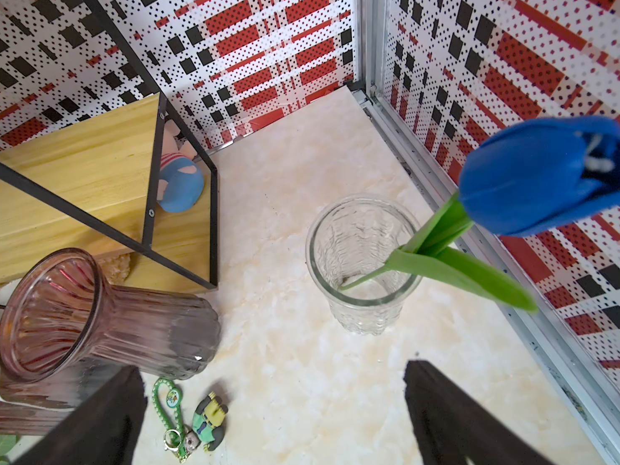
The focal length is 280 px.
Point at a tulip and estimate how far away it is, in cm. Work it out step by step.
Position in the image: (552, 171)
Edges: (533, 119), (565, 224)
Apparent size = √((565 − 533)² + (224 − 119)²) = 110 px
Real size ≈ 2.9 cm
Depth = focal length × real size / apparent size = 280 × 2.9 / 110 = 7.4 cm
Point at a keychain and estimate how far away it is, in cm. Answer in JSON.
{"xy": [182, 441], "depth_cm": 34.8}
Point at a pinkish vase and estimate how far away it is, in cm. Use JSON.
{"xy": [70, 317], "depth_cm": 26.3}
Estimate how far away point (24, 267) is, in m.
0.309
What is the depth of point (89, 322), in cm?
20.5
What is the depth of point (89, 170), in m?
0.342
